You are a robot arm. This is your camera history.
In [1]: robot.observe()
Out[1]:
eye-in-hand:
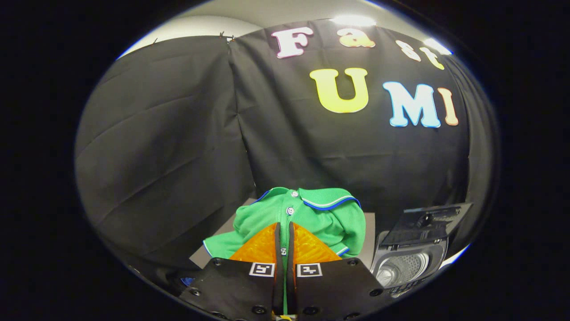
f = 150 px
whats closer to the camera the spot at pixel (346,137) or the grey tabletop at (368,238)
the grey tabletop at (368,238)
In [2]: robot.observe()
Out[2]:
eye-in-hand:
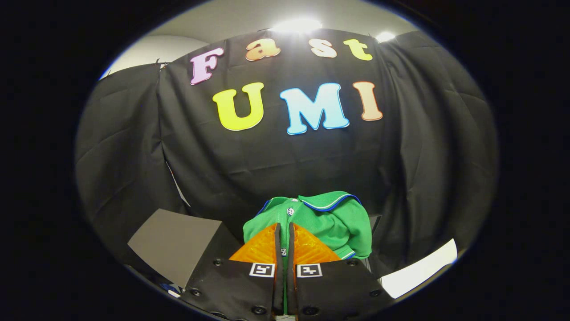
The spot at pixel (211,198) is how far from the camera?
95 cm
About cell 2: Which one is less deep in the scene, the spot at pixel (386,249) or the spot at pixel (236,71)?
the spot at pixel (236,71)
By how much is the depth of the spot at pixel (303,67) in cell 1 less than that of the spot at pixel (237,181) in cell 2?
29 cm
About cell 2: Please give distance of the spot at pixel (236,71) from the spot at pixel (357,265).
107 cm
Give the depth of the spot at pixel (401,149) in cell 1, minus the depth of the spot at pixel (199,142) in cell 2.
-14 cm
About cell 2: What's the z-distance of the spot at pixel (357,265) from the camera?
6 cm
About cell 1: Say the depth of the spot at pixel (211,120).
67 cm
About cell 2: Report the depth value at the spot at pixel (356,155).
86 cm
